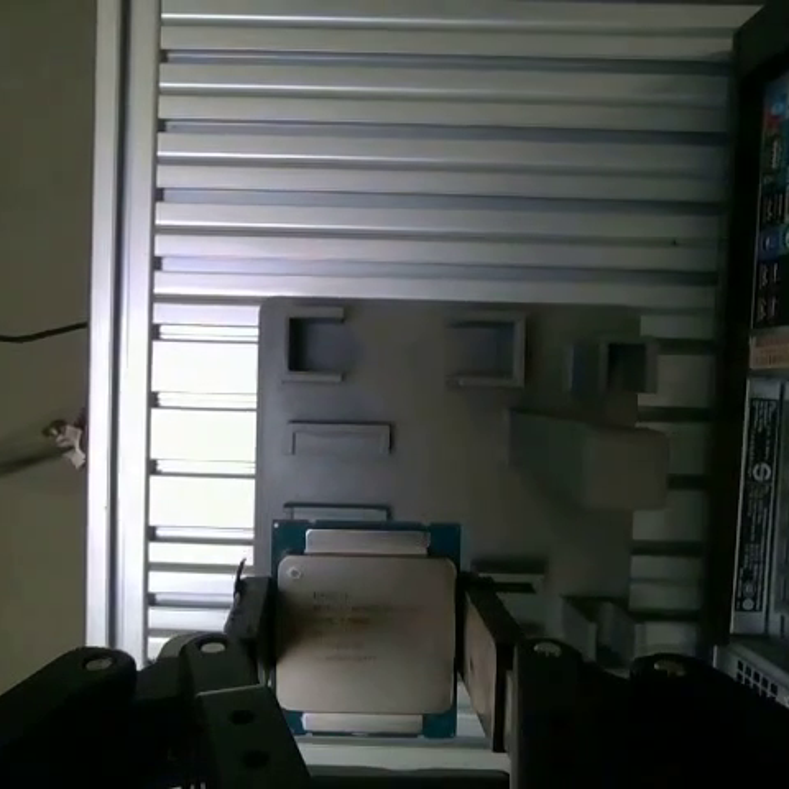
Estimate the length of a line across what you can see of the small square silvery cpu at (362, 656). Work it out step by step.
Actual size: about 5.1 cm
Opposite edges: (361, 733), (366, 522)
Size in pixels = sqrt((366 - 361)^2 + (733 - 522)^2) = 211 px
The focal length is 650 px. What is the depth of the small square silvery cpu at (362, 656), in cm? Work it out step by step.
Depth = focal length * actual size / size in pixels = 650 * 5.1 / 211 = 15.7 cm
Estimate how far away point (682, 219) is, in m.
0.370
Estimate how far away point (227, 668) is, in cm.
10.9
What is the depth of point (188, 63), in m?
0.373
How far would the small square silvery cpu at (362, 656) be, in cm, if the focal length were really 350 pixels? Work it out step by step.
Depth = focal length * actual size / size in pixels = 350 * 5.1 / 211 = 8.5 cm
